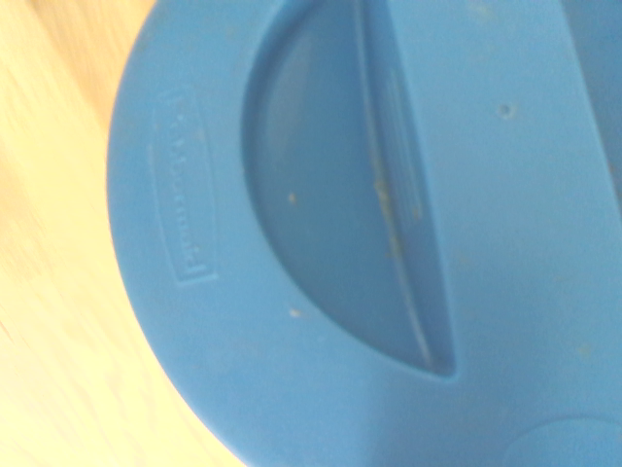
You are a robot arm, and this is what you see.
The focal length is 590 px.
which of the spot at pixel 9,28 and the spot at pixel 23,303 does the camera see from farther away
It's the spot at pixel 23,303.

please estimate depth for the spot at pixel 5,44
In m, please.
Close to 0.343 metres.

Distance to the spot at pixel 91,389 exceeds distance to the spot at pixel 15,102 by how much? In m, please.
The spot at pixel 91,389 is 0.095 metres farther back.

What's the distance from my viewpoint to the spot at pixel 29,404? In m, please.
Roughly 0.445 metres from the viewpoint.

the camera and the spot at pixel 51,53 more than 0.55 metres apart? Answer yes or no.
no

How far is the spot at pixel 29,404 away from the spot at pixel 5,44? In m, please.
0.261 metres or so.

